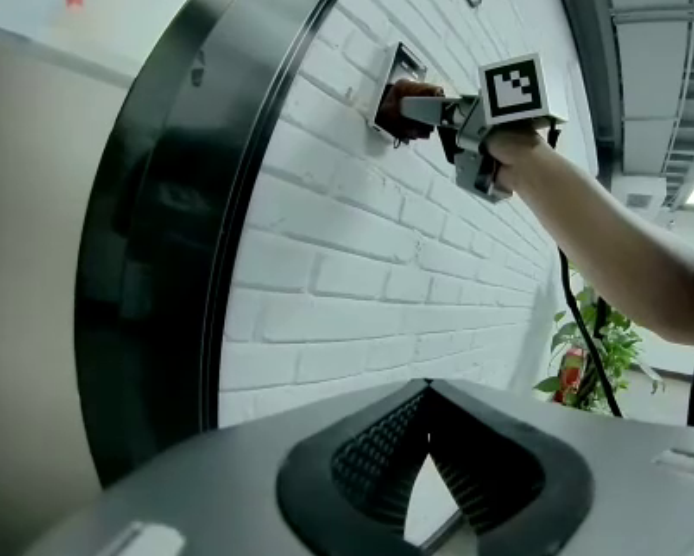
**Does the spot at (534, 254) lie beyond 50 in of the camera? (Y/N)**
N

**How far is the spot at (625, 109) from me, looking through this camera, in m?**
1.282 m

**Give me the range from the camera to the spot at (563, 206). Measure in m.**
0.185 m

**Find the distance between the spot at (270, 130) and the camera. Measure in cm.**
26.7 cm

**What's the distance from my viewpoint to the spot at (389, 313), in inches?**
17.6 in

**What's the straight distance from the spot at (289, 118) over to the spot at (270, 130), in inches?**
1.4 in

